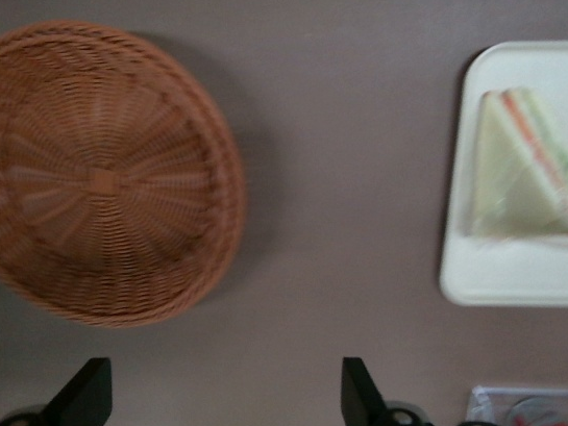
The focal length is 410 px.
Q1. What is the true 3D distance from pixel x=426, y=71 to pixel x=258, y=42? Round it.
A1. 16 cm.

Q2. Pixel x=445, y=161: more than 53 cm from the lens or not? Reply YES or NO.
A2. NO.

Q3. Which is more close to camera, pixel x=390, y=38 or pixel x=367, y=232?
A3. Pixel x=390, y=38.

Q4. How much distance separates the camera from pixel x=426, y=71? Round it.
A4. 38 cm.

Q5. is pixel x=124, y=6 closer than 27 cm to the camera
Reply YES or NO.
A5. NO.

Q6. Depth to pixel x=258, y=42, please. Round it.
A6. 38 cm.

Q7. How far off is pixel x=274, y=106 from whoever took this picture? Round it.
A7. 39 cm.

